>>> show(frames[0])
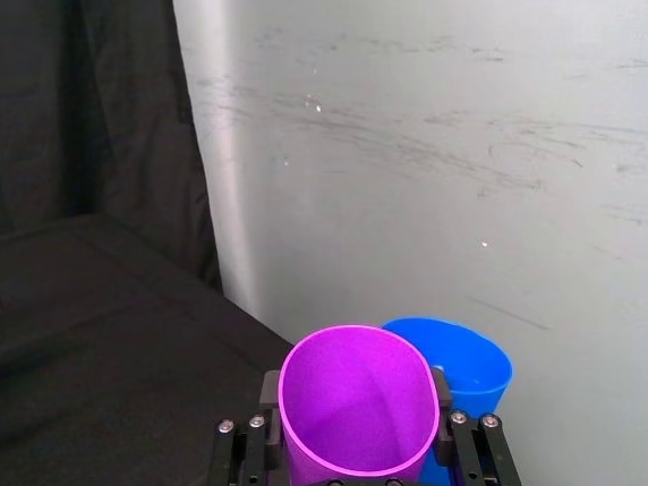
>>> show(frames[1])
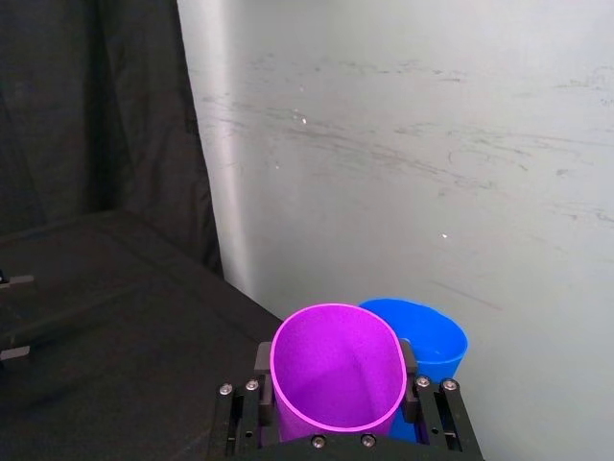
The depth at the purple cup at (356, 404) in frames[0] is 17 cm.
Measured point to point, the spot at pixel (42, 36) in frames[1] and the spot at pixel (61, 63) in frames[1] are 5 cm apart.
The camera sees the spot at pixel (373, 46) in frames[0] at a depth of 62 cm.
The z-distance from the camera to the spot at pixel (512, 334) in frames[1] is 57 cm.
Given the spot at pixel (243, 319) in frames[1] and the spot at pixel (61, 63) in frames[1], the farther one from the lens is the spot at pixel (61, 63) in frames[1].
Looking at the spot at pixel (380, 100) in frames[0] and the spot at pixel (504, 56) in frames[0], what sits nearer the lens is the spot at pixel (504, 56) in frames[0].
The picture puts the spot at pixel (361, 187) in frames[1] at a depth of 69 cm.
